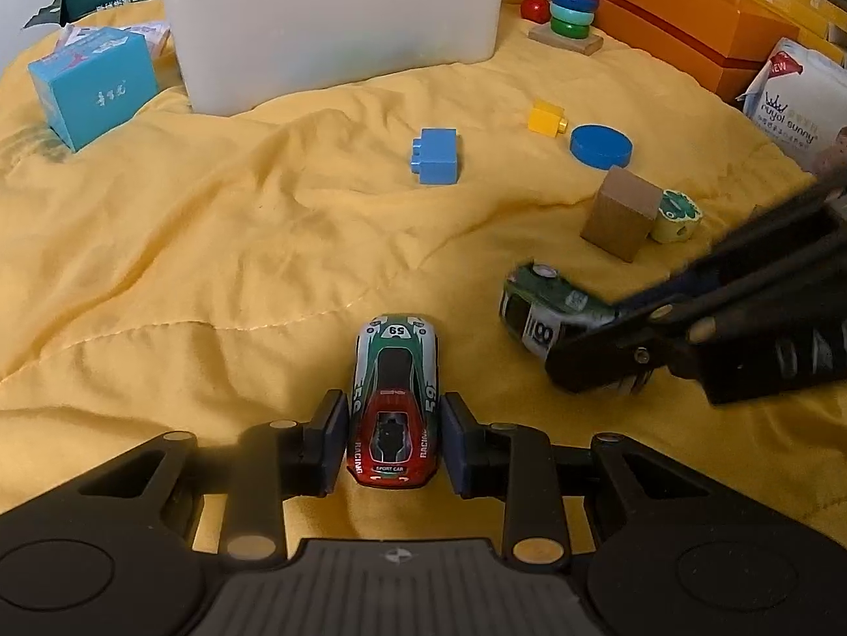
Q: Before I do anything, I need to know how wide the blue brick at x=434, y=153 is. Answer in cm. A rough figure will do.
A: 2cm
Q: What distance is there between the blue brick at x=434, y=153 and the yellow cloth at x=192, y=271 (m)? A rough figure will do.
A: 0.13m
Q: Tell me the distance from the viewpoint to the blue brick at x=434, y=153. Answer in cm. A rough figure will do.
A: 24cm
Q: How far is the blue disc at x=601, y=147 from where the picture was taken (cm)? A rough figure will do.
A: 26cm
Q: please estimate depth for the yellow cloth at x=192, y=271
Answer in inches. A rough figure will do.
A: 8in
